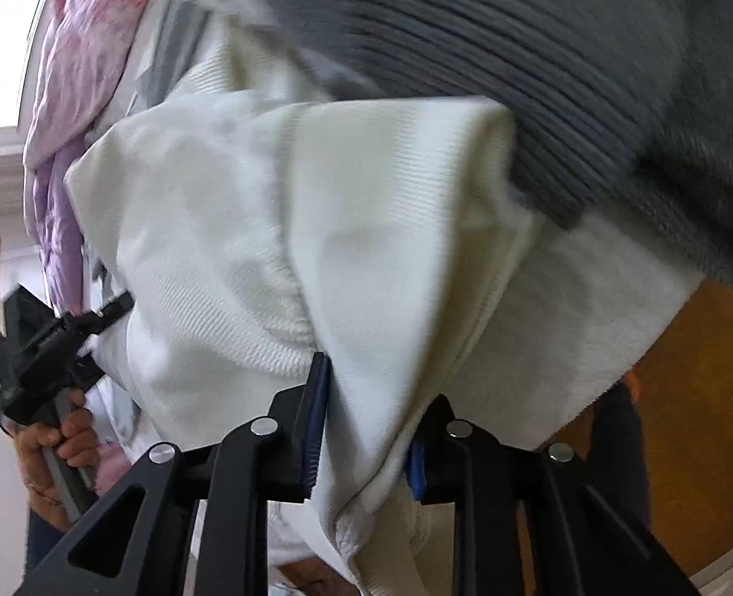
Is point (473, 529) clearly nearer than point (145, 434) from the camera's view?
Yes

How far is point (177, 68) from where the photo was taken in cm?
25.3

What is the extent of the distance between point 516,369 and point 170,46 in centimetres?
42.7

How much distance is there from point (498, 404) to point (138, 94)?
60.8cm

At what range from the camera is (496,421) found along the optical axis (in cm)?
17.7

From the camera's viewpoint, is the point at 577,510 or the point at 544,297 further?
the point at 544,297

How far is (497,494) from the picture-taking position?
0.058 m

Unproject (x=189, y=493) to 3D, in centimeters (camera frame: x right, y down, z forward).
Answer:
(-4.2, 4.8, 6.3)

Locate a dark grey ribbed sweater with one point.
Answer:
(549, 60)

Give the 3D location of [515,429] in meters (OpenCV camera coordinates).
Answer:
(0.086, 0.077, 0.172)

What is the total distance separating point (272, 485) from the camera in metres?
0.067

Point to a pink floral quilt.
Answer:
[83,60]

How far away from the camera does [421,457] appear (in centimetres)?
7.7

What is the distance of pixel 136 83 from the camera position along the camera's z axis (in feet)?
1.268

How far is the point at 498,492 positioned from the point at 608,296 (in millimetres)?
119

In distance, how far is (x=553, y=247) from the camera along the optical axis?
0.460 ft

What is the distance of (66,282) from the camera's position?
755 mm

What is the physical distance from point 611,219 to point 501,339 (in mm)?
83

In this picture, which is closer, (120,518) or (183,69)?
(120,518)
